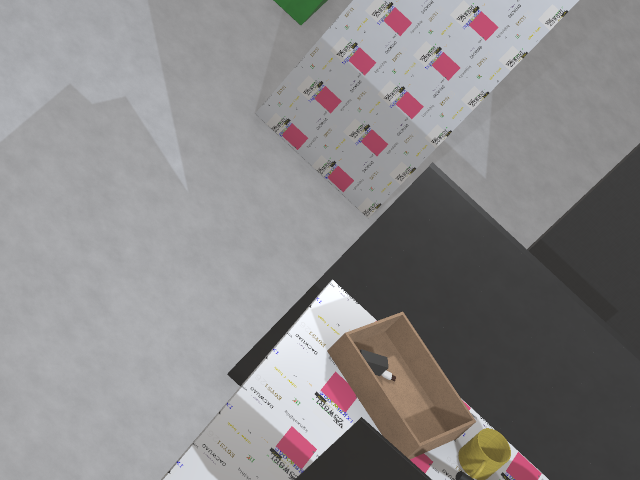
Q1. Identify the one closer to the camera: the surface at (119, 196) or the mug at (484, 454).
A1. mug at (484, 454)

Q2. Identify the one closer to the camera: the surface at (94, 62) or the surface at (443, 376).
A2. surface at (443, 376)

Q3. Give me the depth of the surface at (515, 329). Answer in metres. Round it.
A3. 5.4

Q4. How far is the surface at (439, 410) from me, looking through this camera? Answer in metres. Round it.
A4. 5.1

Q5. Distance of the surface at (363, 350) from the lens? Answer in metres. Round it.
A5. 5.1

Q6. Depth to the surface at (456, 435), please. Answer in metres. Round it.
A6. 5.1

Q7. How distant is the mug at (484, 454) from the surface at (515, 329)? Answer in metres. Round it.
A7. 0.5

